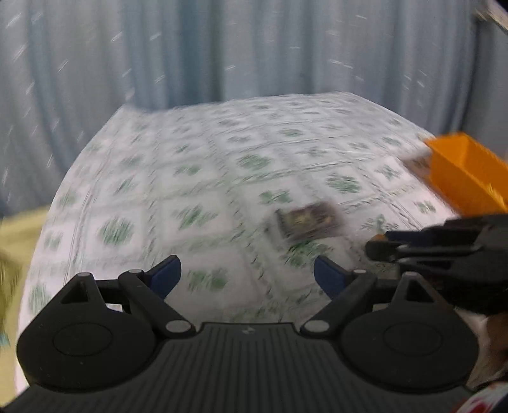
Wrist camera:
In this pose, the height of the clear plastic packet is 1.9 centimeters.
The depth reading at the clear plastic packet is 23.0 centimeters.
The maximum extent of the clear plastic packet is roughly 7.9 centimeters.
